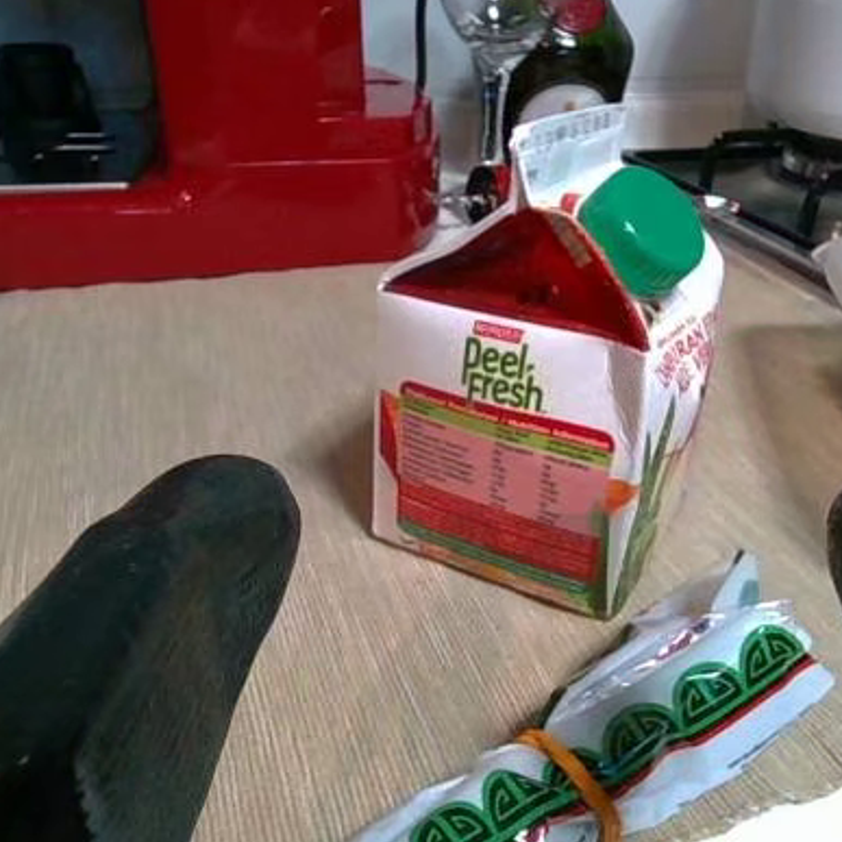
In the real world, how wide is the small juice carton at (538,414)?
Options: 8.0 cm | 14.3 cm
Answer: 8.0 cm
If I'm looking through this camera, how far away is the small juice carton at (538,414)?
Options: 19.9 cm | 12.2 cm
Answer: 19.9 cm
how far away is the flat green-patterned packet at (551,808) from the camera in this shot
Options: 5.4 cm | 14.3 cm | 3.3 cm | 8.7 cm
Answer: 14.3 cm
